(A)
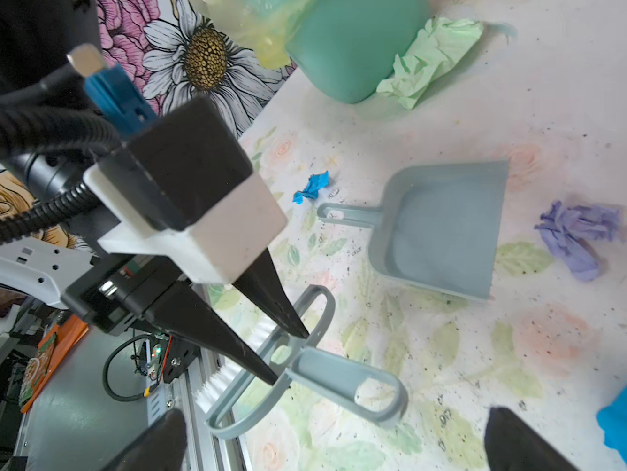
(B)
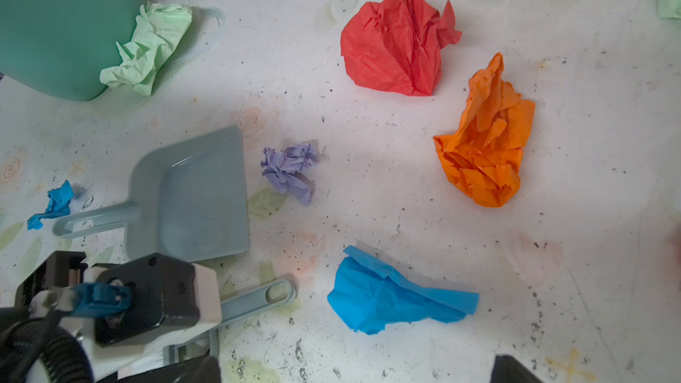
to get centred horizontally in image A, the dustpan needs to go left.
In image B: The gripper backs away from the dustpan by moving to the right.
